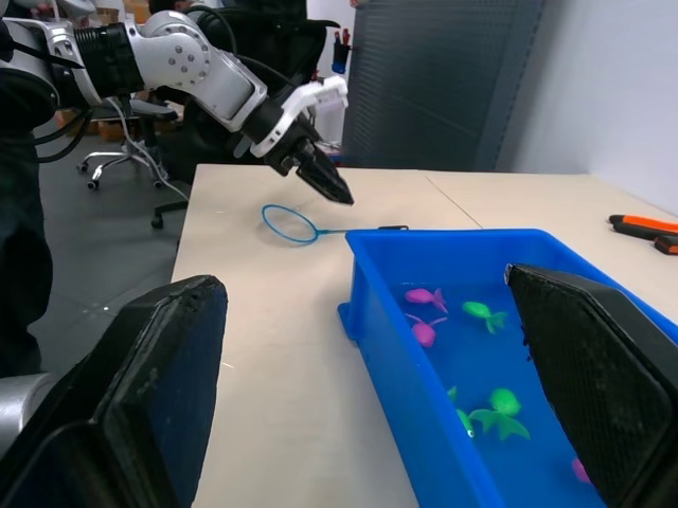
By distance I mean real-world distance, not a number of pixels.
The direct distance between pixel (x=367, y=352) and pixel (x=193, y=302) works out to 251 mm.
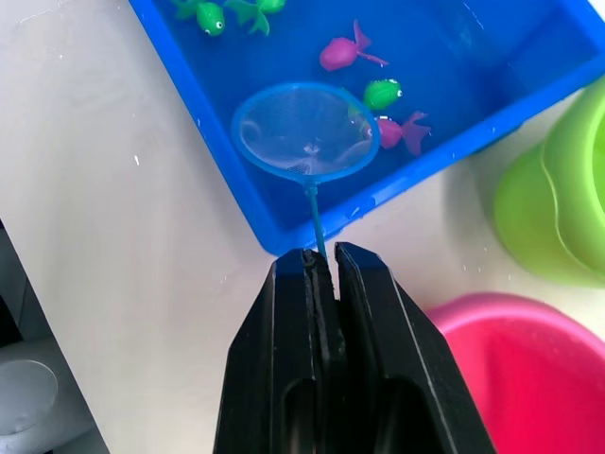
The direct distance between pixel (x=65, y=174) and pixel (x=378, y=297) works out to 251 mm.
